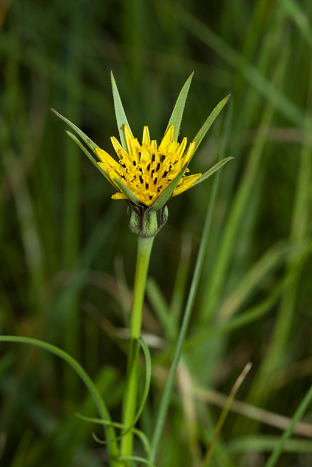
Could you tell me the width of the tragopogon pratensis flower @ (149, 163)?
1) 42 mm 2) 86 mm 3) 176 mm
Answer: 1) 42 mm
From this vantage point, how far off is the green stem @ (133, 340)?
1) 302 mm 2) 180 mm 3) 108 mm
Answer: 2) 180 mm
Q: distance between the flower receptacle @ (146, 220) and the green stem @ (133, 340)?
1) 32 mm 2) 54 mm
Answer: 1) 32 mm
